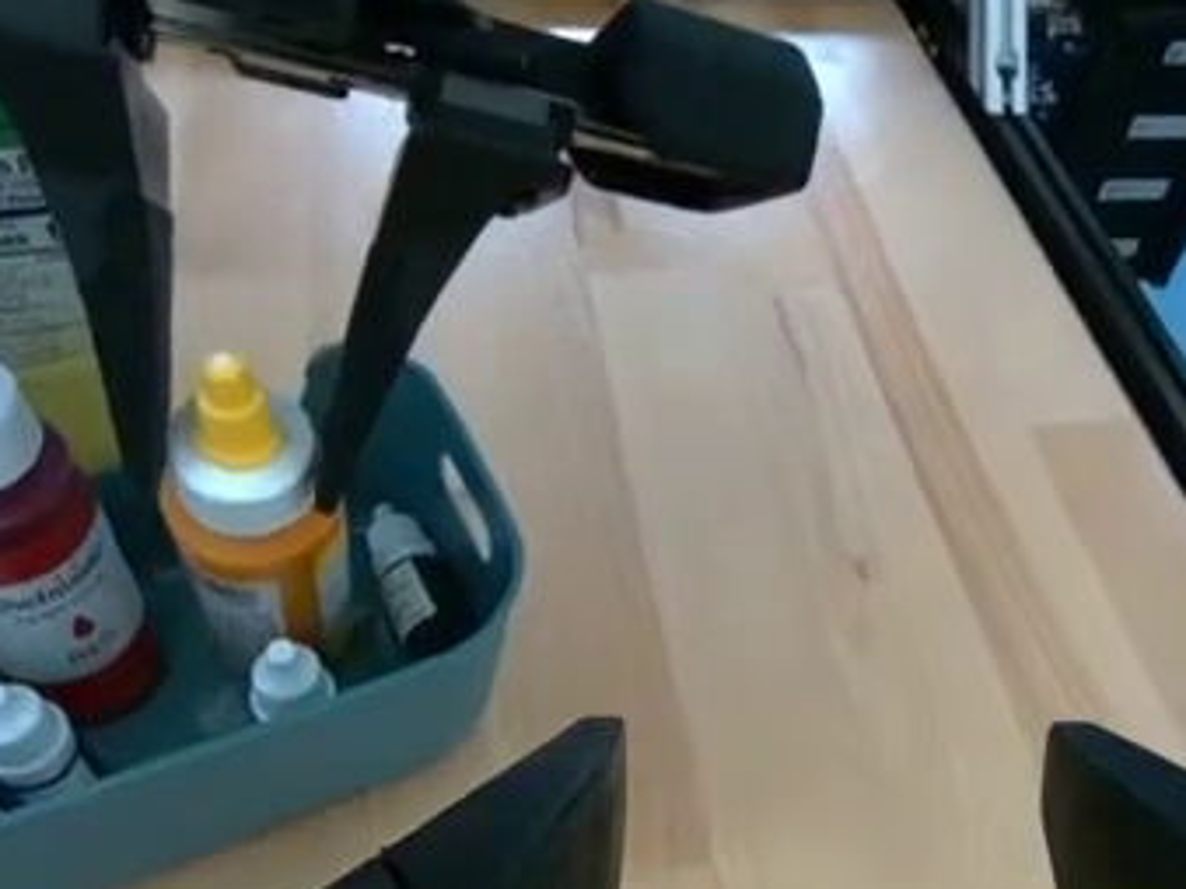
Find the true width of the orange bottle. (in inches) Digits only. 1.1
Quick one: depth of the orange bottle? (in inches) Digits only. 8.7
